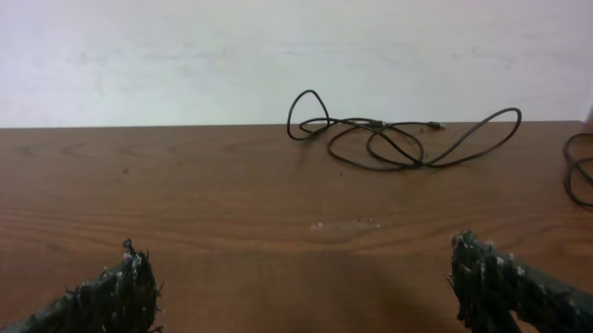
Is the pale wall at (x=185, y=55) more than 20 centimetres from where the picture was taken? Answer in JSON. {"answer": true}
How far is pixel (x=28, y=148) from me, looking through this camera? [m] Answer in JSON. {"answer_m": 0.561}
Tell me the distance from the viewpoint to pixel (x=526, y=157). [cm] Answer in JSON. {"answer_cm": 47.0}
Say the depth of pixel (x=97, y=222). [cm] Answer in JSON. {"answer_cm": 37.3}
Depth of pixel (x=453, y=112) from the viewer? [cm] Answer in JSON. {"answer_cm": 58.1}
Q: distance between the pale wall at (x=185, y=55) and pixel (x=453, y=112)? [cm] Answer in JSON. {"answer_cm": 52.2}
